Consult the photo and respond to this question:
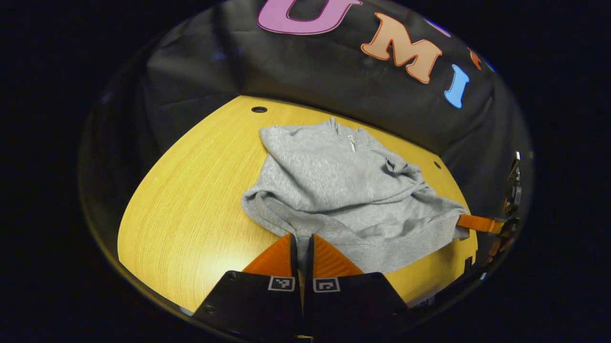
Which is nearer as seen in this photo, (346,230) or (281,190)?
(346,230)

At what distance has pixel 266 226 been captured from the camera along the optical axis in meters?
0.190

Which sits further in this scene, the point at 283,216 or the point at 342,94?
the point at 342,94

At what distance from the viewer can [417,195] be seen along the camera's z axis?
28.3 centimetres

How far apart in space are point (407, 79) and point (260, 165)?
61.3 cm

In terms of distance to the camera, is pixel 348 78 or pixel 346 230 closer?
pixel 346 230

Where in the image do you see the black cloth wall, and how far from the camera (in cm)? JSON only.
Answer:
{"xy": [334, 81], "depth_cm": 42.4}

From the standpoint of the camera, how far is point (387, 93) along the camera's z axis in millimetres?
435

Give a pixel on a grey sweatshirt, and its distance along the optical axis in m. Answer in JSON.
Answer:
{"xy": [334, 186], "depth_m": 0.233}

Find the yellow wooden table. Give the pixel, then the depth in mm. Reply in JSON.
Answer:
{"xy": [191, 200], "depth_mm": 197}

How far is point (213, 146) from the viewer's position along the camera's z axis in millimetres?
293

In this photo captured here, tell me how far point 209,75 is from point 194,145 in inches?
13.78

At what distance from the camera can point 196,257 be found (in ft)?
0.459

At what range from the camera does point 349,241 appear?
174mm

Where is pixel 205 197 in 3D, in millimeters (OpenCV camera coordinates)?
(-161, 43, 209)

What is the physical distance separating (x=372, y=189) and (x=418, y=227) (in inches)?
5.17

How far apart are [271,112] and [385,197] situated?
0.442 metres

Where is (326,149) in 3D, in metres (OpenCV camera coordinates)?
(0.048, -0.063, 0.333)

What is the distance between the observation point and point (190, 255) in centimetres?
13.7

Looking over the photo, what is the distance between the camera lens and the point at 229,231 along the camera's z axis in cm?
18.4
